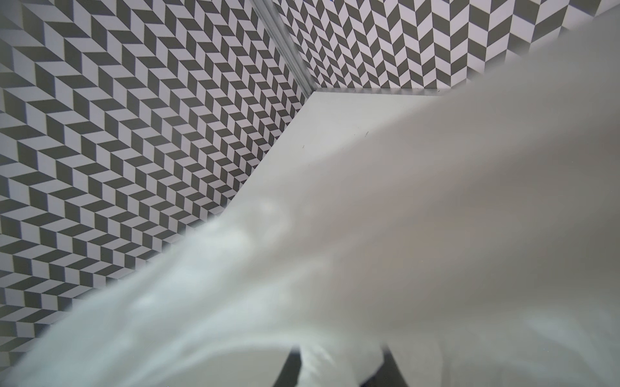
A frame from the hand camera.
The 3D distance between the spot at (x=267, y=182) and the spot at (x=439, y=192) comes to 324mm.
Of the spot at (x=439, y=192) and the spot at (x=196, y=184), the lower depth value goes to the spot at (x=439, y=192).
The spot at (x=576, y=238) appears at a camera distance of 211mm.
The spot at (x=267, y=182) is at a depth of 459mm.
